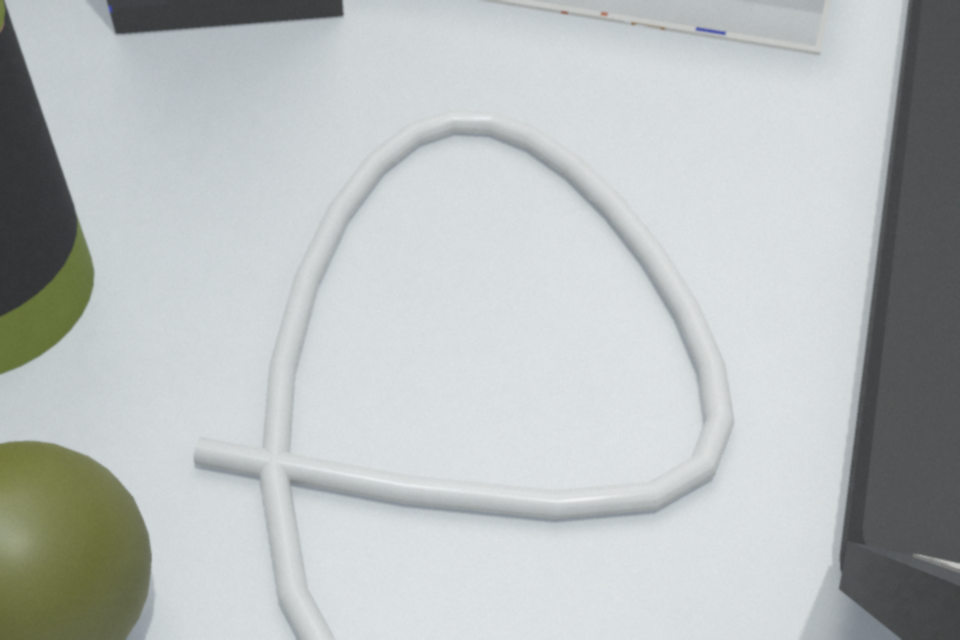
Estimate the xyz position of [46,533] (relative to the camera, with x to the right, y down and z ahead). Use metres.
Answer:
(-0.063, 0.031, 0.202)

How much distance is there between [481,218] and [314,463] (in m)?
0.073

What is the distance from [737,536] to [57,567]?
0.114 m

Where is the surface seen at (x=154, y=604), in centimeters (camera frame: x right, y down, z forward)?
(-5.6, 4.9, 23.6)

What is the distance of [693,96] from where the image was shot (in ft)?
1.043

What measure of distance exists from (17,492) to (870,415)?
0.472 ft

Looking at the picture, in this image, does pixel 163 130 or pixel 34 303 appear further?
pixel 163 130

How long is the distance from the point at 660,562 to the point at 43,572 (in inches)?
4.03

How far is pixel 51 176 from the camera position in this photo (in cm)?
25.7

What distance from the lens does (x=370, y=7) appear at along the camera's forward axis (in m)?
0.341

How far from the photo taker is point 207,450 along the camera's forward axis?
0.820 ft

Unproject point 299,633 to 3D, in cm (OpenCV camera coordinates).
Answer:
(-3.0, 5.2, 22.7)

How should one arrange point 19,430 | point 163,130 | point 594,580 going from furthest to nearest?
point 163,130 > point 19,430 > point 594,580

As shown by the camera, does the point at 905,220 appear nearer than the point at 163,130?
Yes

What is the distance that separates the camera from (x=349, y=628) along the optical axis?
232 mm

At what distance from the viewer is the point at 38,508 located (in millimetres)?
203

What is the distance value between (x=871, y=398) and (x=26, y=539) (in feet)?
0.476

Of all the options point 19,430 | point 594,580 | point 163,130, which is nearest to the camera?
point 594,580

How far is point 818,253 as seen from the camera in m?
0.285

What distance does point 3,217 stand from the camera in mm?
245

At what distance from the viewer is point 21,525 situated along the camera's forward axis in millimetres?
201

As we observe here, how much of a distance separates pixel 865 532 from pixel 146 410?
133 millimetres
